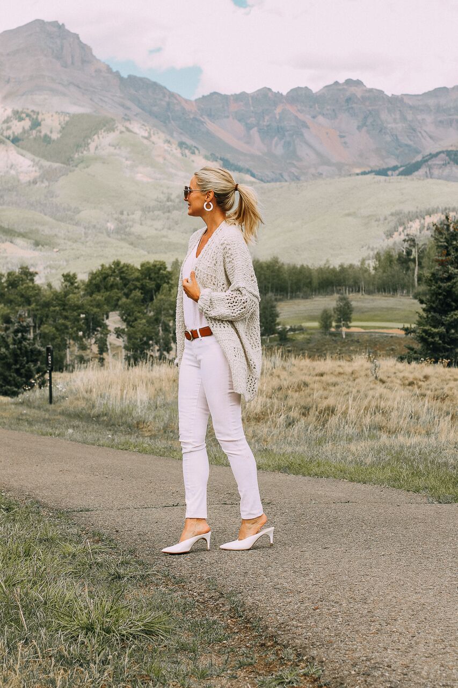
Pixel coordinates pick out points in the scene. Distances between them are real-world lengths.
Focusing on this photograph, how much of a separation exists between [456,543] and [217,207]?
8.23ft

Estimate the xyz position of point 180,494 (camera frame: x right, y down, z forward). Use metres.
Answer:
(-0.43, 1.31, 6.35)

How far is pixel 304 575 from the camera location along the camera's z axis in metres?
3.75

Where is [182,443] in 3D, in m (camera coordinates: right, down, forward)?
(-0.28, 0.59, 4.37)

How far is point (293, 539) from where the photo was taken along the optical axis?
455 centimetres

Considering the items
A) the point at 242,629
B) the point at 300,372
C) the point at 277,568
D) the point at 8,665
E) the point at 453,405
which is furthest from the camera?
the point at 300,372

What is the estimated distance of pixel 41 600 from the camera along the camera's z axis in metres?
3.30

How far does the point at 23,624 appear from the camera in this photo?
3020mm

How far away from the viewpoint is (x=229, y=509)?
568cm

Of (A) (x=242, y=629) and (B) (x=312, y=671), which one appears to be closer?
(B) (x=312, y=671)

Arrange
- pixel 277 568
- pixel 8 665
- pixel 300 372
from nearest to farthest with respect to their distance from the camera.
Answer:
1. pixel 8 665
2. pixel 277 568
3. pixel 300 372

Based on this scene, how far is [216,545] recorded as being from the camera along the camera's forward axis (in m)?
4.46

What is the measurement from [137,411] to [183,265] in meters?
10.1

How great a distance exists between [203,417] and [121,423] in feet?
32.4

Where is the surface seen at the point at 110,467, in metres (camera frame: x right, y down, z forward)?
(-1.27, 1.33, 7.83)

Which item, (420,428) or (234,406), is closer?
(234,406)

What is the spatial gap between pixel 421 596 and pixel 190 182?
2.65 meters

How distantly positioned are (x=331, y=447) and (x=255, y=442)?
1.40 metres

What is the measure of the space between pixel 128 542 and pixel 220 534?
24.1 inches

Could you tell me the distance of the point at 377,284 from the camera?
77938 millimetres

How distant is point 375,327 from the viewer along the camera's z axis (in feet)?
182

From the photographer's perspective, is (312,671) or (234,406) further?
(234,406)

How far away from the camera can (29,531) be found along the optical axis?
15.5 feet
